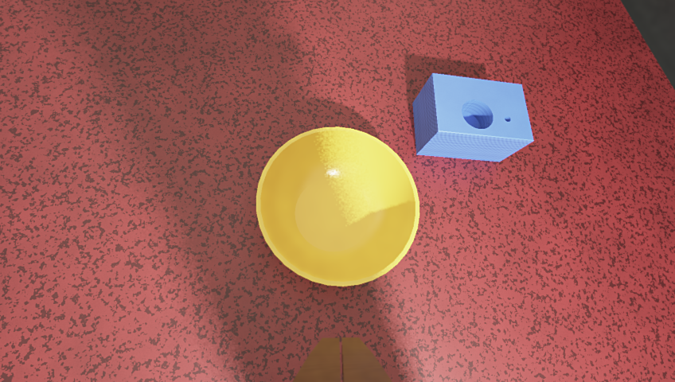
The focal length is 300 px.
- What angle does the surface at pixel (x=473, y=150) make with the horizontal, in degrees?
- 90 degrees
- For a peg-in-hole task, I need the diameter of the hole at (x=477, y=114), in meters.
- 0.03 m
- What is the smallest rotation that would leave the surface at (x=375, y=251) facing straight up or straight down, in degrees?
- 52 degrees
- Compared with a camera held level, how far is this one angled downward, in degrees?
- 70 degrees
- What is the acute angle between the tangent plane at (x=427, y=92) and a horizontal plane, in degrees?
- 90 degrees
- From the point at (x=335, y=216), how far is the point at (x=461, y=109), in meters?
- 0.15 m
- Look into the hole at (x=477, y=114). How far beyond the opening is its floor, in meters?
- 0.02 m
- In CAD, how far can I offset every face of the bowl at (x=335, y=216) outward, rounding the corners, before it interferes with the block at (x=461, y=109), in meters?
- 0.05 m
